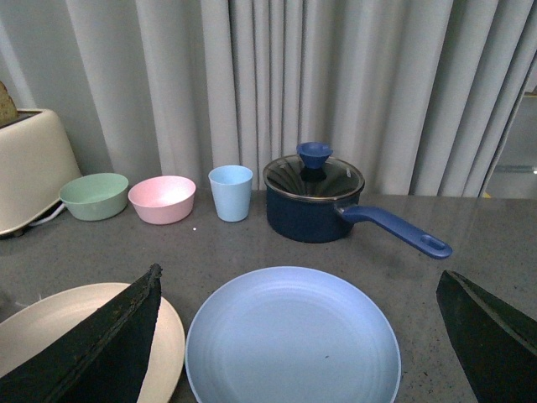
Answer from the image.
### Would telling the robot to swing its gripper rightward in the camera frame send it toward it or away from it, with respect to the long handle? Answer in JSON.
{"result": "toward it"}

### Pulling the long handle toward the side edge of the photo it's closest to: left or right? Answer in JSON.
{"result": "right"}

